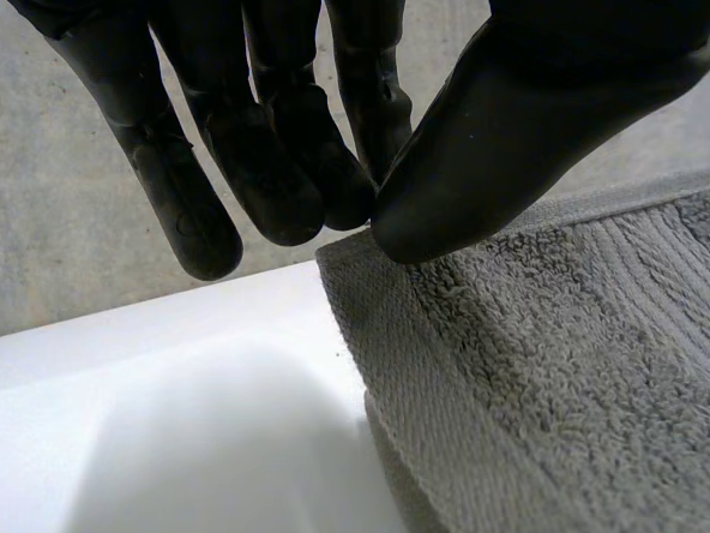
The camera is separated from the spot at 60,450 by 20.0 cm.
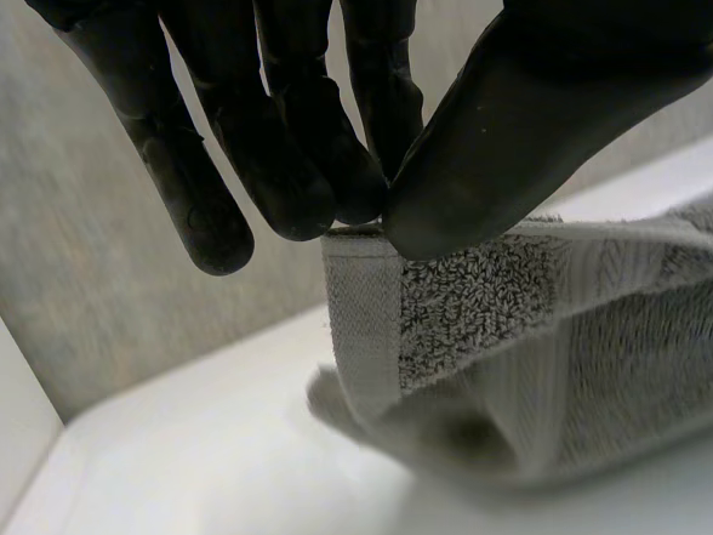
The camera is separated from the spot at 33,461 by 50.1 cm.
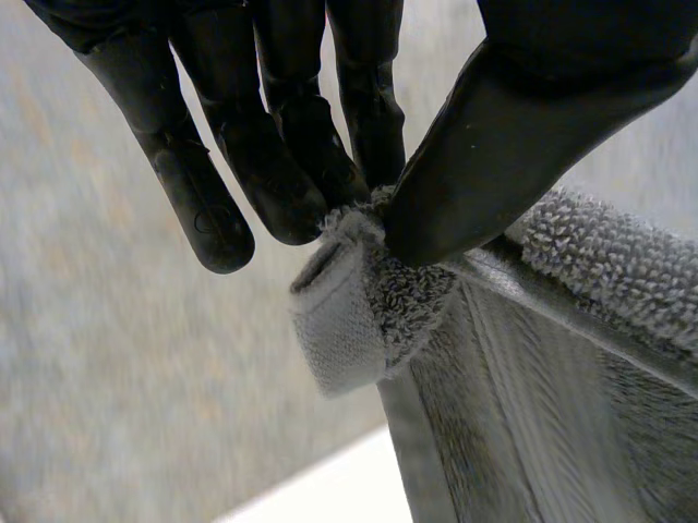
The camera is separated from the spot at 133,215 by 56.2 cm.
